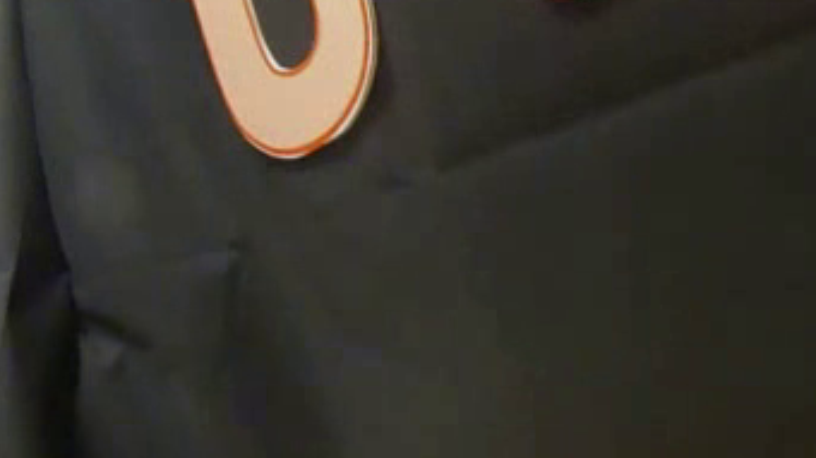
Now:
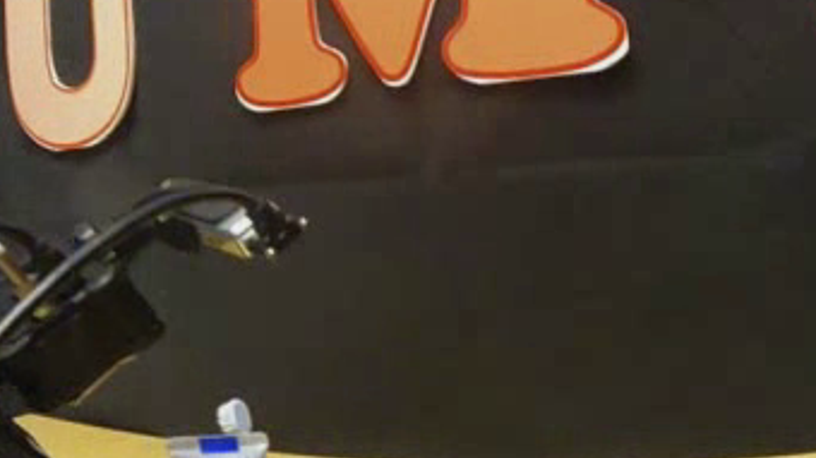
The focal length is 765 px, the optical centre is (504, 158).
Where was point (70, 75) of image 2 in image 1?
[291, 51]
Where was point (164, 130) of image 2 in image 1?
[435, 73]
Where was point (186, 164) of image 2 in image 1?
[481, 110]
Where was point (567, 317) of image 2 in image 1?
out of view
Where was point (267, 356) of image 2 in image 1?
[676, 369]
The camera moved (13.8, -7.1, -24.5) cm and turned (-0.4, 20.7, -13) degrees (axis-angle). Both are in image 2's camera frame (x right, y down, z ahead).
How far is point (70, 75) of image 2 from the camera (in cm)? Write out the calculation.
Same point in image 1: (291, 51)
Lens distortion: too large to triangulate
Depth: about 78.4 cm
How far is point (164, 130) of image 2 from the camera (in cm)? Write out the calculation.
Same point in image 1: (435, 73)
Lens distortion: too large to triangulate
Depth: about 73.2 cm
